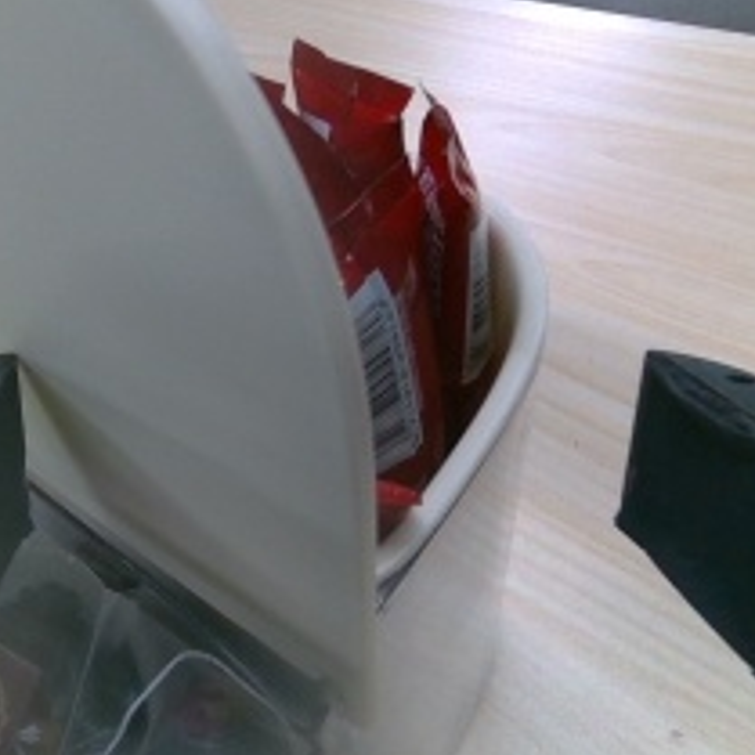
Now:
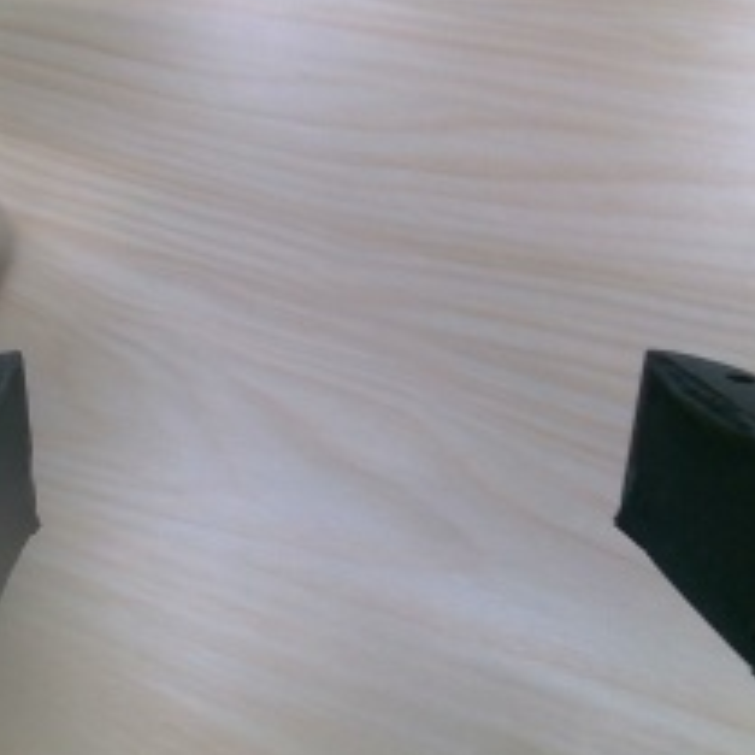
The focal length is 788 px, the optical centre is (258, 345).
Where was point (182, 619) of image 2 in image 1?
out of view
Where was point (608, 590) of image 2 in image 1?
out of view
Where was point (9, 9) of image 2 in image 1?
hidden
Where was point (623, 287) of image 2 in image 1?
out of view
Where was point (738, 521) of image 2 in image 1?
on the gripper
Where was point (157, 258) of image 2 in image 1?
[677, 694]
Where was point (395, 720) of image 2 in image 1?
out of view
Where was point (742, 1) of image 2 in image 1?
out of view
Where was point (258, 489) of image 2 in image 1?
out of view
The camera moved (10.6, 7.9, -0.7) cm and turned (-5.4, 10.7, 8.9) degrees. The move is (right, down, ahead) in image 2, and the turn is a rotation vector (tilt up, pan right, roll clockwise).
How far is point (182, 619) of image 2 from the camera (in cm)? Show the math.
In image 1: out of view, so can't triangulate
Estimated depth ≈ 16.8 cm
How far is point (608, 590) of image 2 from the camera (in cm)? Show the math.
In image 1: out of view, so can't triangulate
Estimated depth ≈ 15.9 cm
